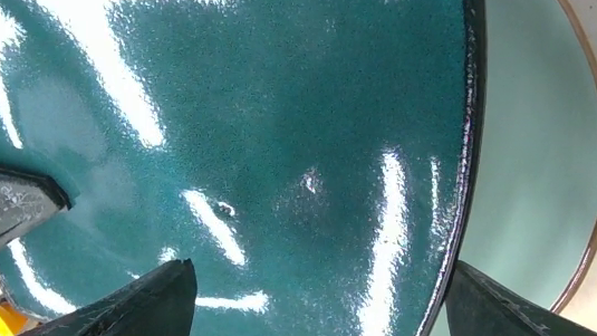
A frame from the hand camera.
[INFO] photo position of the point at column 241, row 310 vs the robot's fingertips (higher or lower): lower
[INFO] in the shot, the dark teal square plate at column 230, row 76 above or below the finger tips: above
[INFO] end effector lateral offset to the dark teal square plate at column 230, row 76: left by 2.2 centimetres
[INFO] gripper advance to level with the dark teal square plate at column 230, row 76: 3.1 centimetres
